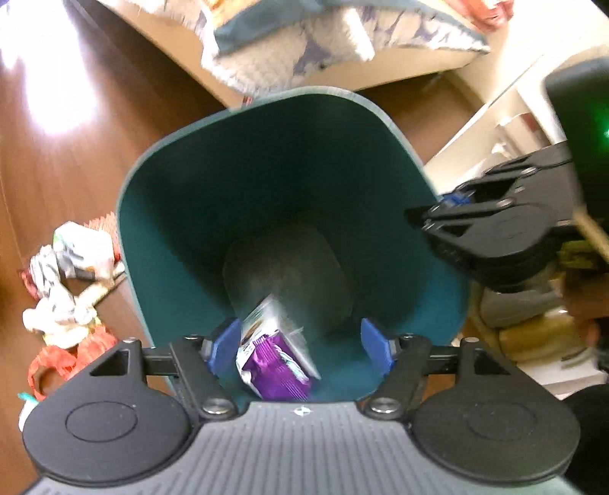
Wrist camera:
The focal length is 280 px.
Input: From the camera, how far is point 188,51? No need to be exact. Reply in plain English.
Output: The scene depth at point 188,51 is 35 cm.
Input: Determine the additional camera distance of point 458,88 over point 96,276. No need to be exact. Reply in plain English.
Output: Compared with point 96,276, point 458,88 is farther from the lens by 79 cm.
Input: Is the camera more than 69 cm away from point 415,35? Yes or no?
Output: no
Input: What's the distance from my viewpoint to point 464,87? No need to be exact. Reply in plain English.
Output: In camera coordinates, point 464,87 has a depth of 113 cm.
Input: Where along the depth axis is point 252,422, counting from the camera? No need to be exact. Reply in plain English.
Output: The depth of point 252,422 is 5 cm.
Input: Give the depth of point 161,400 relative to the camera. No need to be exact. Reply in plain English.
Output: From where the picture was taken, point 161,400 is about 6 cm away.
